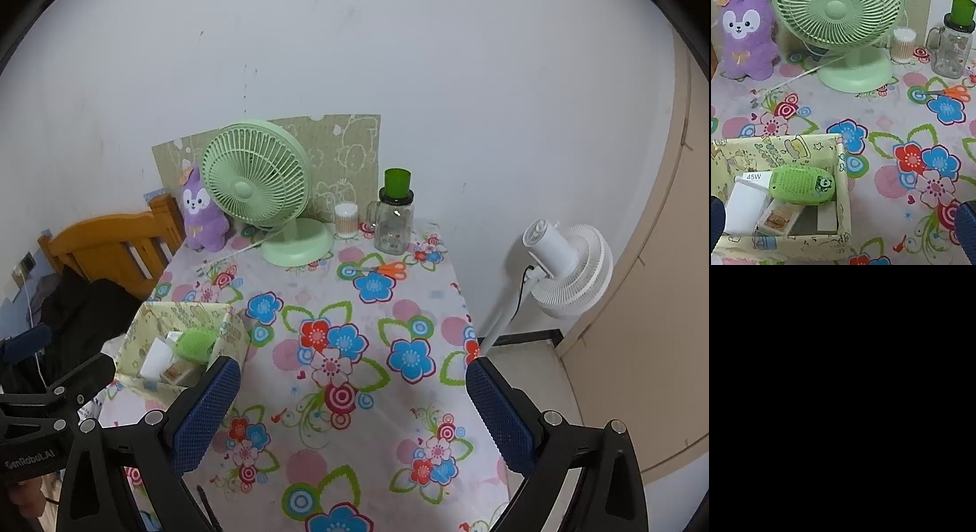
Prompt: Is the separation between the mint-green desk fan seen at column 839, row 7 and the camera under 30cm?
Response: no

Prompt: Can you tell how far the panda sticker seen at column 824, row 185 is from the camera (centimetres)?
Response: 38.0

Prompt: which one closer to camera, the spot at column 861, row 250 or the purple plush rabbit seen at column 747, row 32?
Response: spot at column 861, row 250

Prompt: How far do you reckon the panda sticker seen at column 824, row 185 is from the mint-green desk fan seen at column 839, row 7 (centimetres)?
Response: 26.2

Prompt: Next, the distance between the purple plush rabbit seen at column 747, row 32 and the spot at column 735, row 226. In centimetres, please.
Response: 39.7

